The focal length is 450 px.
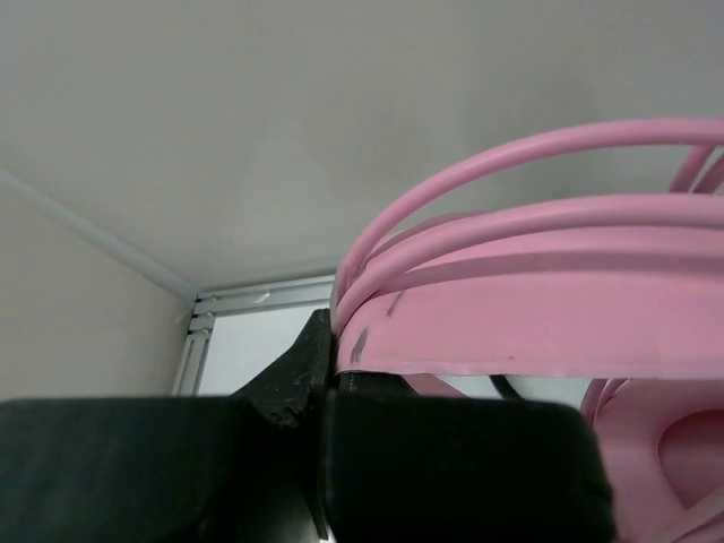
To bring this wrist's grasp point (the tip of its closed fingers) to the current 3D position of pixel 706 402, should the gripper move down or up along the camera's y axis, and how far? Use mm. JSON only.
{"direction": "down", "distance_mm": 34}

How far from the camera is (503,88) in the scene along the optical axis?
0.378 metres

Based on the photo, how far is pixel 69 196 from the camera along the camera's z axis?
0.572 metres

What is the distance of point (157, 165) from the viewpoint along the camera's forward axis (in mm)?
505

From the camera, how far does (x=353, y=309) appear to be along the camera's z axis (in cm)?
11.4

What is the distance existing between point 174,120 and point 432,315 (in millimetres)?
433

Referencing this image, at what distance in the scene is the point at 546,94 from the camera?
0.380m

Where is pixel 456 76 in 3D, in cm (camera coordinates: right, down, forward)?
(7.9, -16.7, 37.1)

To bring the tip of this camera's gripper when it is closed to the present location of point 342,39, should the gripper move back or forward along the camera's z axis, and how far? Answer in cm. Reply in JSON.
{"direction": "forward", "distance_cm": 20.0}

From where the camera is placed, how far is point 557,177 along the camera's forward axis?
0.476 m

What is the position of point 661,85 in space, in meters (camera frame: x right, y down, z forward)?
(0.247, -0.157, 0.362)

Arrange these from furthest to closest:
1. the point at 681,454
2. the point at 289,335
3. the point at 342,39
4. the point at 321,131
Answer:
the point at 289,335
the point at 321,131
the point at 342,39
the point at 681,454

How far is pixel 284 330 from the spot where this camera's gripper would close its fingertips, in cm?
51.4

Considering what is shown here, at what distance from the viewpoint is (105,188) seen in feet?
1.808

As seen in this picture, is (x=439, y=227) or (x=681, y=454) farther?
(x=681, y=454)

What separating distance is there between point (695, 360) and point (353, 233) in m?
0.526

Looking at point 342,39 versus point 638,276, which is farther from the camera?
point 342,39

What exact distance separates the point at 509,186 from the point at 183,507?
1.665 ft

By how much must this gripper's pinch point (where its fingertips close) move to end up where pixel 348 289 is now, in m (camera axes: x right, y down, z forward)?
(0.003, -0.013, -0.031)

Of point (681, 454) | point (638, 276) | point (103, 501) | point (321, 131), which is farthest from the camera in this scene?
point (321, 131)

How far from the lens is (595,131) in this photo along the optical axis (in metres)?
0.089

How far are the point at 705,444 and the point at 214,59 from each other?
41.5 cm

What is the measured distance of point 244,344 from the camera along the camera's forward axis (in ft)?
2.178

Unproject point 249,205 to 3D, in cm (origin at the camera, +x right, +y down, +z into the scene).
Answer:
(-14.1, -8.8, 55.8)

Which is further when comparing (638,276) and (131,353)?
(131,353)

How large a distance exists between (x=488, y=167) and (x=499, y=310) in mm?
33

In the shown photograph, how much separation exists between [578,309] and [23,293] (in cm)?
63.7
